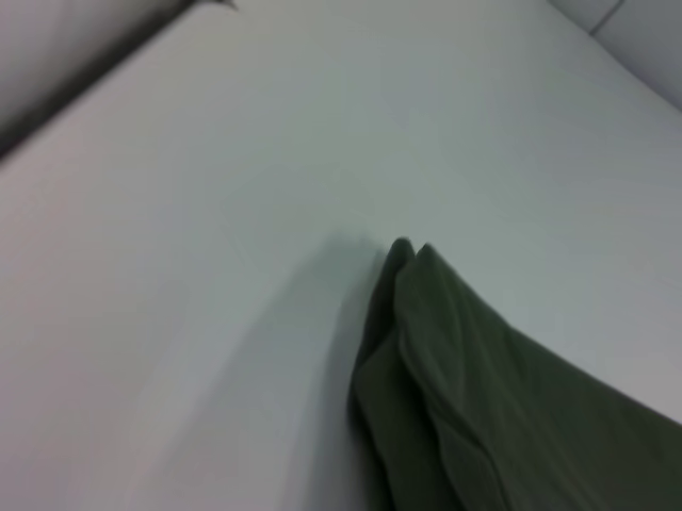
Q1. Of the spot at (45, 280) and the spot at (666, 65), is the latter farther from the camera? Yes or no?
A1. Yes.

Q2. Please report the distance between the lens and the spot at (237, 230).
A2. 298 mm.

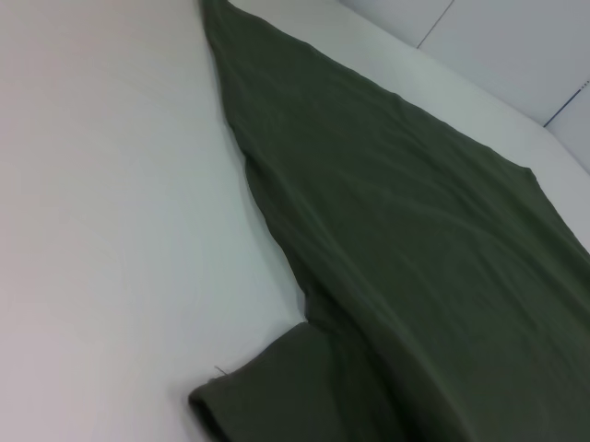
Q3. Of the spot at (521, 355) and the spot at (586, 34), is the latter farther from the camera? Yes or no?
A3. Yes.

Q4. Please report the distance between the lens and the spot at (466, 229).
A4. 503 mm.

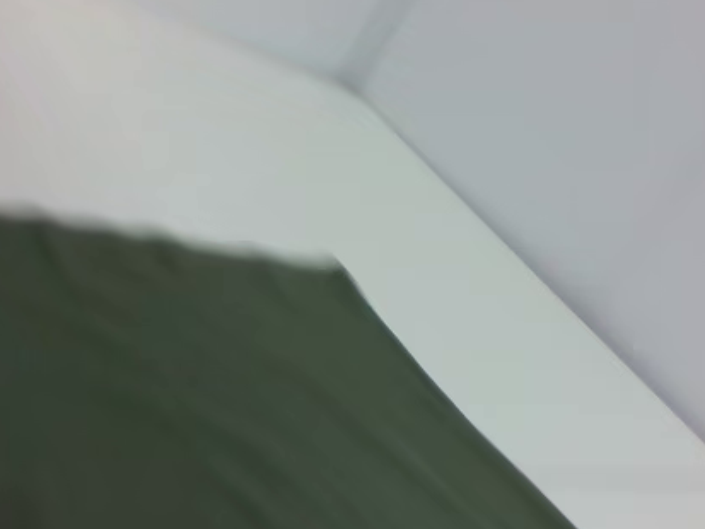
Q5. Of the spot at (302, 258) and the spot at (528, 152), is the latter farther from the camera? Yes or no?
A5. Yes.

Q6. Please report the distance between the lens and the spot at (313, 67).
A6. 1159 mm.

